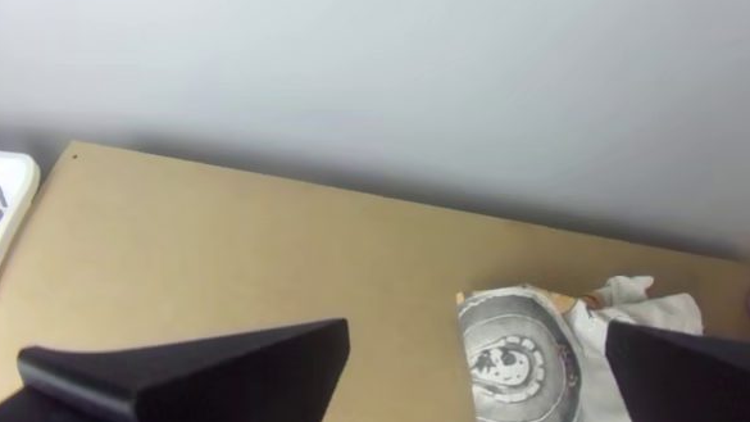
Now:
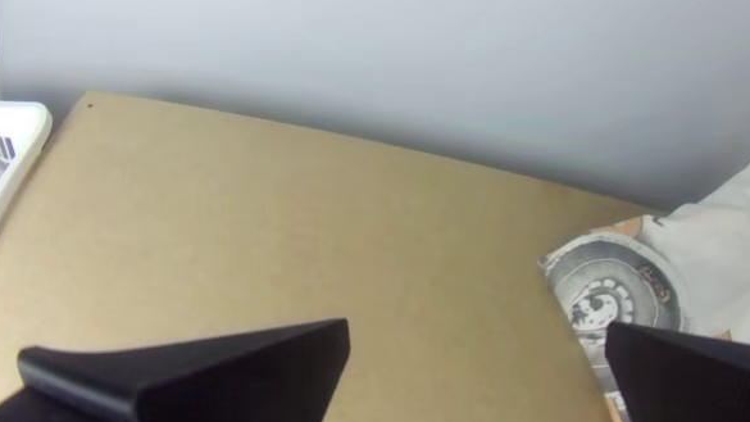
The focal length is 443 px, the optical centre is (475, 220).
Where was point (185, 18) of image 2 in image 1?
[162, 67]
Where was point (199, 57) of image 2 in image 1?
[177, 104]
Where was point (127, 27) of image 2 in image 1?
[108, 73]
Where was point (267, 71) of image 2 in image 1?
[241, 118]
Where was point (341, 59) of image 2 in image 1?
[312, 108]
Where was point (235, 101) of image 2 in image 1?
[212, 147]
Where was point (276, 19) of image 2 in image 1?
[248, 70]
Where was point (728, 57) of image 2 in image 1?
[693, 92]
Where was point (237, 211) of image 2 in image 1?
[215, 263]
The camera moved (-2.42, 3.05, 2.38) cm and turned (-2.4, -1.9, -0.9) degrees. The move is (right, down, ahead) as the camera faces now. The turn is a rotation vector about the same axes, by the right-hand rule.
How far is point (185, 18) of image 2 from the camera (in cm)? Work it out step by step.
Same point in image 1: (162, 67)
Lens distortion: too large to triangulate
Depth ≈ 43.9 cm
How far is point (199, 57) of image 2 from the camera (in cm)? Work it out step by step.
Same point in image 1: (177, 104)
Lens distortion: too large to triangulate
Depth ≈ 48.2 cm
